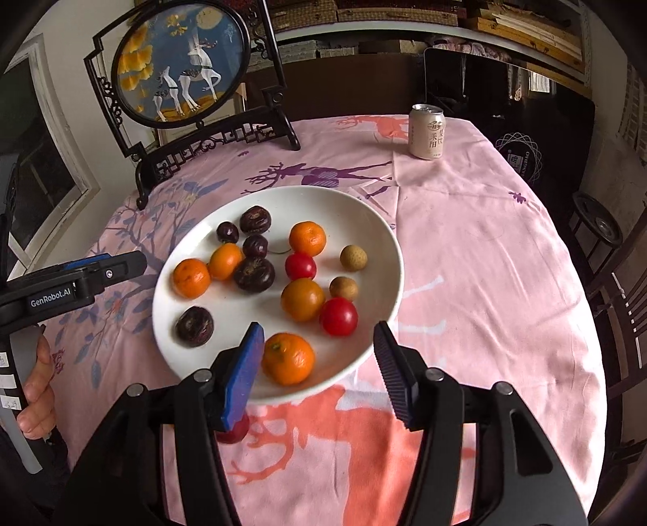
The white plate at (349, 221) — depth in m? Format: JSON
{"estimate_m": 0.272}
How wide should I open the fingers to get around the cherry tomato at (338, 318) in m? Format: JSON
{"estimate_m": 0.030}
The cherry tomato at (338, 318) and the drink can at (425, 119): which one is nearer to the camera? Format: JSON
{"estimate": "cherry tomato"}
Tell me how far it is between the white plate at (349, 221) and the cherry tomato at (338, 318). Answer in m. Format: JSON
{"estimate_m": 0.124}
